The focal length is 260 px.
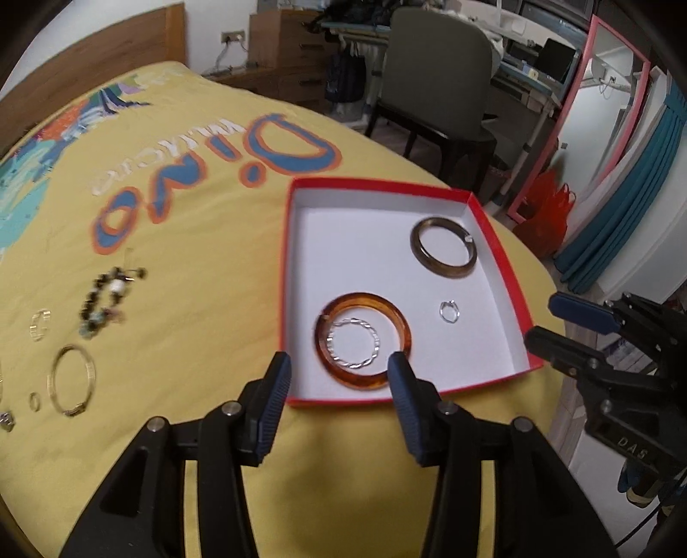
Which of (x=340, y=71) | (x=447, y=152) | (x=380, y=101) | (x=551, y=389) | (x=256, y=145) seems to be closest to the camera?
(x=551, y=389)

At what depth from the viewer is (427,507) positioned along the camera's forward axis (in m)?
0.127

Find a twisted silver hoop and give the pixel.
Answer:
(353, 344)

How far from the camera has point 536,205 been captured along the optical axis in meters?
1.175

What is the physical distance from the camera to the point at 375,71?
125.6 centimetres

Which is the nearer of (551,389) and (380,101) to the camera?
(551,389)

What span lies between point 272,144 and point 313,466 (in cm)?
38.3

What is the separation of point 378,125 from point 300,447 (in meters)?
1.949

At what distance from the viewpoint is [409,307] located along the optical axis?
0.217 m

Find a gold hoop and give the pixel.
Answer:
(70, 380)

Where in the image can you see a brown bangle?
(444, 248)

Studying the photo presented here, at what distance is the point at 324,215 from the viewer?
0.264 meters

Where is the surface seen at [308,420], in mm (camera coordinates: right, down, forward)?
(-21, 87, 160)

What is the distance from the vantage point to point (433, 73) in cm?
58.3

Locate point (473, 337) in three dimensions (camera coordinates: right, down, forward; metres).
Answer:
(0.117, 0.043, 0.207)

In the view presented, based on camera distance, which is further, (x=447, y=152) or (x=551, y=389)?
(x=447, y=152)

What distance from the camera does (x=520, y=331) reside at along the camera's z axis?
0.190 meters

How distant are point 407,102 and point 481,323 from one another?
87.3 cm

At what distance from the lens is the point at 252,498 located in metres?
0.123

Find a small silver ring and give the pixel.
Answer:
(450, 311)

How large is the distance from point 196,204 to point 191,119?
33.4 cm

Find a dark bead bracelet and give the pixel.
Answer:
[105,301]

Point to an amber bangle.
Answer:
(403,326)
